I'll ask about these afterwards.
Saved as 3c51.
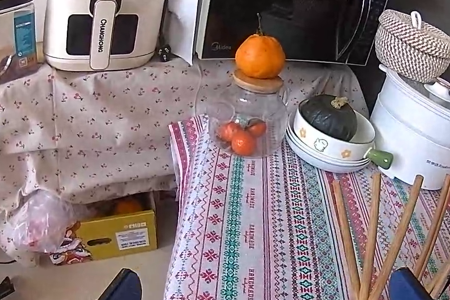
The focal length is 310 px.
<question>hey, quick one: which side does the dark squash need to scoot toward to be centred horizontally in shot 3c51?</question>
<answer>left</answer>
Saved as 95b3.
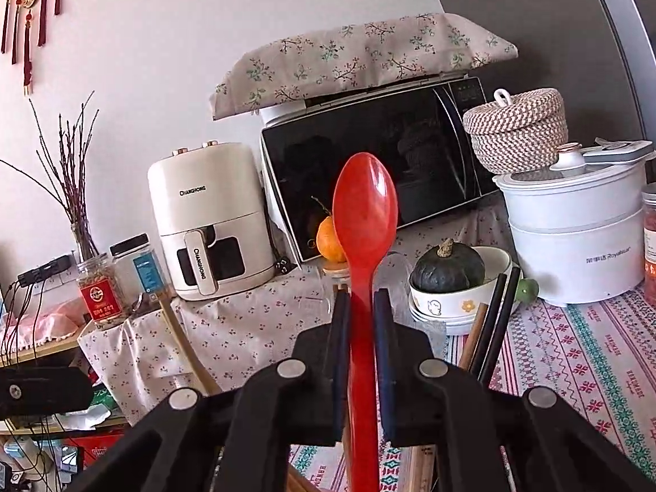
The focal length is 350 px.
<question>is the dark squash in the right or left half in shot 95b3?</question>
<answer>right</answer>
